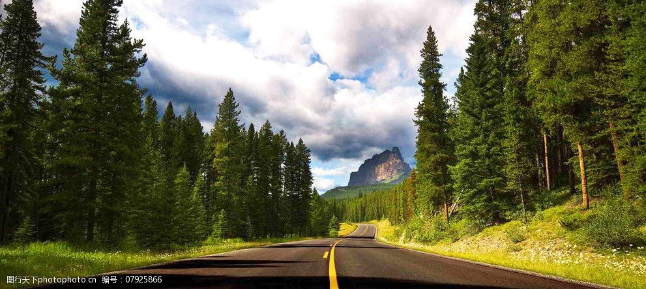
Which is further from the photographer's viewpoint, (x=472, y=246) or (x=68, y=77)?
(x=472, y=246)

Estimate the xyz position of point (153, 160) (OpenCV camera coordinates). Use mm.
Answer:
(-18030, 1734, 32062)

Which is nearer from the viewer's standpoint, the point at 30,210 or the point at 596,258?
the point at 596,258

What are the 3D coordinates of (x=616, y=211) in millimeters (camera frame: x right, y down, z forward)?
(14006, 3175, 14391)

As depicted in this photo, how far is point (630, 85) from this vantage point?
13680 mm

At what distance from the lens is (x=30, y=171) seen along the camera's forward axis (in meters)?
23.2

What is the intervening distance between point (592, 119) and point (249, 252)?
20.8 metres

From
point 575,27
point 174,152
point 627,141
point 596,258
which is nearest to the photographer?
point 596,258

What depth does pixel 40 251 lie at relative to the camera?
11.7 meters

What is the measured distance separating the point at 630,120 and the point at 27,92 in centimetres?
3775

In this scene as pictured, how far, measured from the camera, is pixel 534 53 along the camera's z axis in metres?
20.5

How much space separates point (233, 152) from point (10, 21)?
23023mm

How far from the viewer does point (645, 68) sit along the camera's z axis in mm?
13000

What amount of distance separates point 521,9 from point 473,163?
52.8 feet

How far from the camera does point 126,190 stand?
1961 cm

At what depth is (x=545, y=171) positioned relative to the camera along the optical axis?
31922 millimetres

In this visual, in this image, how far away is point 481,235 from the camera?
23.1m

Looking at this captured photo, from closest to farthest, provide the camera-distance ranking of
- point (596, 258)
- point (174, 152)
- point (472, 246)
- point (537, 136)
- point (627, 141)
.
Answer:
point (596, 258)
point (627, 141)
point (472, 246)
point (537, 136)
point (174, 152)

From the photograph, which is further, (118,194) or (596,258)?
(118,194)

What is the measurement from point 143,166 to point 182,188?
6537 millimetres

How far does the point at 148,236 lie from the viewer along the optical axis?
24.4 m

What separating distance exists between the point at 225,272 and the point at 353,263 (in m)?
3.95

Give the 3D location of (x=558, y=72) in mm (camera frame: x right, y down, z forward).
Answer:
(14567, -4439, 18656)
